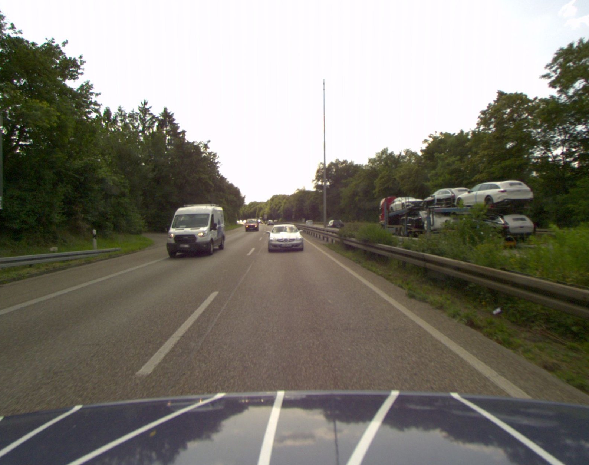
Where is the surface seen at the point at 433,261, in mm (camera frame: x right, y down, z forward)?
(2904, 599, 7249)

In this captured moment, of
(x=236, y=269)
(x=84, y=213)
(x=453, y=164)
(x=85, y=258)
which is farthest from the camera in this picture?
(x=453, y=164)

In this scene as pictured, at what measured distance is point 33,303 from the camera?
24.5 ft

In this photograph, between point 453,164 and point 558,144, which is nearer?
point 558,144

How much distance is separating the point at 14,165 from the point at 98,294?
14.7 metres

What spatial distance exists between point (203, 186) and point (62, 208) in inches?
934

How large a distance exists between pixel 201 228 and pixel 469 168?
2938cm

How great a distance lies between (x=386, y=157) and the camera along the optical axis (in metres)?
67.9

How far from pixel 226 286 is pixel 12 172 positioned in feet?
45.2

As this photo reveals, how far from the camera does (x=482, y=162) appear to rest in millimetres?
34305

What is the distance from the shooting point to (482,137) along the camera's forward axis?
111ft

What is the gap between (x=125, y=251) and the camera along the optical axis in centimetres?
1790

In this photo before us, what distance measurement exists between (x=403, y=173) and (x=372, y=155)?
27013mm

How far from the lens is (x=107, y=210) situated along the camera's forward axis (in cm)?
2228

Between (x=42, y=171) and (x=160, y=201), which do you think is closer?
(x=42, y=171)

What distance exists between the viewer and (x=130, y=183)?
84.6 ft

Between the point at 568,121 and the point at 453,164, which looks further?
the point at 453,164

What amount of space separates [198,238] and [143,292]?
6816 mm

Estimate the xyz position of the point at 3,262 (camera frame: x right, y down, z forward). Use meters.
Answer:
(-10.86, 1.11, 12.15)

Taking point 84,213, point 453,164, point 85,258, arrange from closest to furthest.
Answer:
point 85,258 < point 84,213 < point 453,164

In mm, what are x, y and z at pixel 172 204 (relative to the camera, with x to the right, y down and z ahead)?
(-14663, -3346, 39512)

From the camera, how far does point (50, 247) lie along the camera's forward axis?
1618 centimetres

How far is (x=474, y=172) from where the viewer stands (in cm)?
3529
